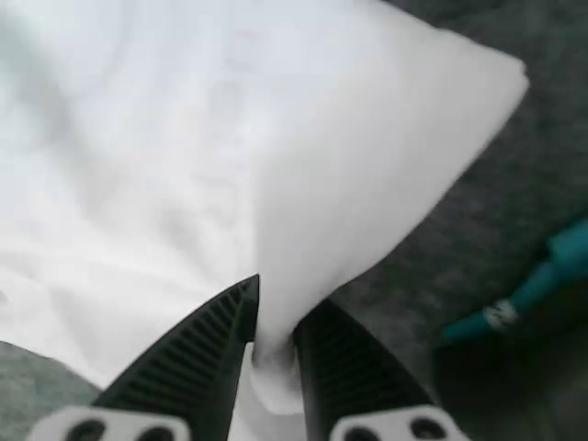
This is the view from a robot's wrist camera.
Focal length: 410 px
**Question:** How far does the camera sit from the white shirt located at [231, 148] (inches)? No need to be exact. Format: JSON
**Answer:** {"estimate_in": 5}

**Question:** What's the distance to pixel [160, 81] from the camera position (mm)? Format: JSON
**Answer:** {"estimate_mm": 131}

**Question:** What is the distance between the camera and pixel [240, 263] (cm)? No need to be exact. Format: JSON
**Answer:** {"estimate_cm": 15}

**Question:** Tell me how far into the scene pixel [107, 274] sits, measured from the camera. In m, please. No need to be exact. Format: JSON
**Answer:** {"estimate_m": 0.15}

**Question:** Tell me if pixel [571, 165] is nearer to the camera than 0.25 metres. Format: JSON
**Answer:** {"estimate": true}

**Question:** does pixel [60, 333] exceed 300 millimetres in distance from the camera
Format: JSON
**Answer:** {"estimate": false}

